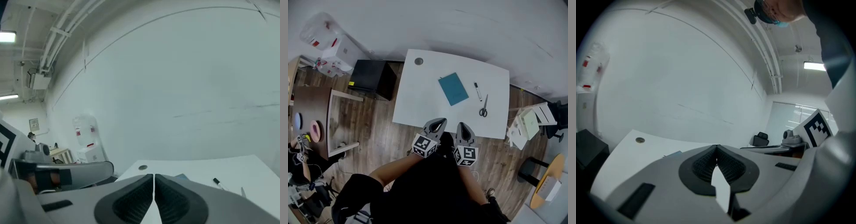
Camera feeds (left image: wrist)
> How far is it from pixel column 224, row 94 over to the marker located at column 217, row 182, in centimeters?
64.7 centimeters
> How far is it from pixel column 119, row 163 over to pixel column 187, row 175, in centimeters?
101.3 centimeters
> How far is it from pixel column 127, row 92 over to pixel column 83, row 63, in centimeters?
118.9 centimeters
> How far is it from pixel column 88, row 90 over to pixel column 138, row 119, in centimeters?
99.8 centimeters
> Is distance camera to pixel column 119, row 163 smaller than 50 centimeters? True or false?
False
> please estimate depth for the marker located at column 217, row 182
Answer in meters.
0.243 meters
